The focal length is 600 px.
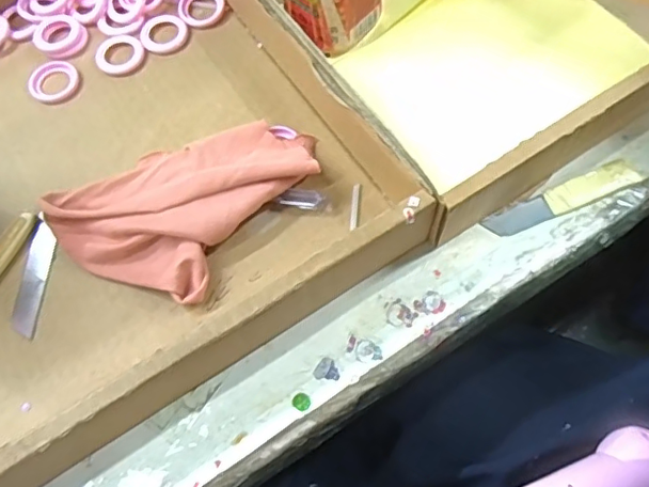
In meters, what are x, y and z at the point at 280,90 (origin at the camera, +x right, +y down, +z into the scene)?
(-0.033, -0.115, 0.452)

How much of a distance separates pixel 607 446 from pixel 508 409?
0.284 feet

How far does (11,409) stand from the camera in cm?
35.8

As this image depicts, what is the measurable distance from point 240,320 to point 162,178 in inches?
4.98

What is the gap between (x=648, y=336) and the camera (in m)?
1.050

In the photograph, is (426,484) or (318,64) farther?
(426,484)

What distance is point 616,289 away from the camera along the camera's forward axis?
1055 mm

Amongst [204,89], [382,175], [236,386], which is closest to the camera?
[236,386]

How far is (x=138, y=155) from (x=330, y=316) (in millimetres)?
181

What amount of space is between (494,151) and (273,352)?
0.713 ft

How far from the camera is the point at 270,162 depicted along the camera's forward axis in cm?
38.9

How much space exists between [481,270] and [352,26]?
0.200 meters

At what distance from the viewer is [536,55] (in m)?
0.450

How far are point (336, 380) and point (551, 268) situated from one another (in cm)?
15.7

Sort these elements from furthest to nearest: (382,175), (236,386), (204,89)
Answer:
(204,89), (382,175), (236,386)

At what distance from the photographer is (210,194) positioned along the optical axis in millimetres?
380

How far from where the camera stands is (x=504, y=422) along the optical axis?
435 mm

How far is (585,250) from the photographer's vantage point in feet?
1.311

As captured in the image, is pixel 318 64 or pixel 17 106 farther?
pixel 17 106

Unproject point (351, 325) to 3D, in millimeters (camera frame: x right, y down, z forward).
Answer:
(17, 51, 377)

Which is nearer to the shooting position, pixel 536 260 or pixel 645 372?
pixel 536 260

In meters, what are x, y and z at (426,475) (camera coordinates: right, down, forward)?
(0.075, 0.171, 0.444)

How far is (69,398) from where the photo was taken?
0.359 metres
